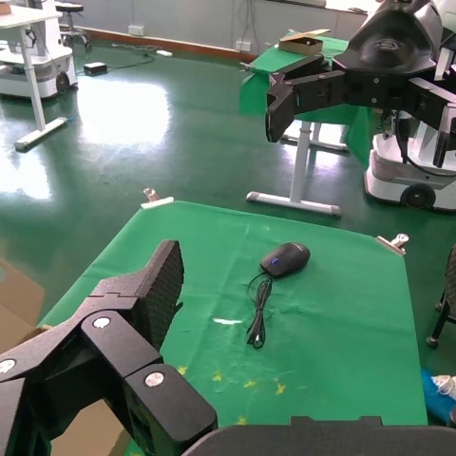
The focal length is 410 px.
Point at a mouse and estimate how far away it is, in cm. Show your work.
Position in the image: (284, 261)
Edge pixels: (264, 270), (307, 249)
Span in the image = sqrt((307 - 264)^2 + (270 - 249)^2) = 48 px
Real span: about 9.4 cm
Depth = focal length * real span / span in the image = 410 * 9.4 / 48 = 80.3 cm
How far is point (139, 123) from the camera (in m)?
2.95
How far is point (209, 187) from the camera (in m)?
2.31
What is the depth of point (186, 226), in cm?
85.8
